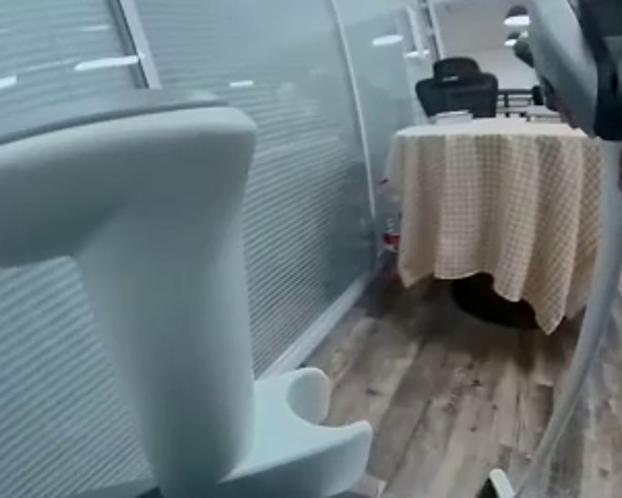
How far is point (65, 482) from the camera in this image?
16.06 inches

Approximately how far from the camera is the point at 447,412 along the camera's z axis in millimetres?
912

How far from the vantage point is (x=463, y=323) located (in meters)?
1.322

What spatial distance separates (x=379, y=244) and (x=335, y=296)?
504 mm

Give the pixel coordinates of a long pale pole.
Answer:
(596, 317)

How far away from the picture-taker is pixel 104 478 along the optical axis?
1.616 feet

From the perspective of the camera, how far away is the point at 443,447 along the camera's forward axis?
0.796m

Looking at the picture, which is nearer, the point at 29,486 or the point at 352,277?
the point at 29,486

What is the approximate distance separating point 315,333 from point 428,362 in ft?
1.519

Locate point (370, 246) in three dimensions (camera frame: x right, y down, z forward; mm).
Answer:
(322, -14, 1752)

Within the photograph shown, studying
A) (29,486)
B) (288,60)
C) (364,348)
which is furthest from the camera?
(364,348)

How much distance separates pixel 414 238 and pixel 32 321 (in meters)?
1.252

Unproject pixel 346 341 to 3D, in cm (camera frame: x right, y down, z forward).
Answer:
(15.7, 38.2, 129.6)

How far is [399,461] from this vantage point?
765 mm

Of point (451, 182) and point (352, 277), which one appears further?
point (352, 277)

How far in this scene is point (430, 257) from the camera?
1.261m

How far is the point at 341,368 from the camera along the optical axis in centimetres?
114.9

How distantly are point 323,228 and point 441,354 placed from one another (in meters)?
0.667
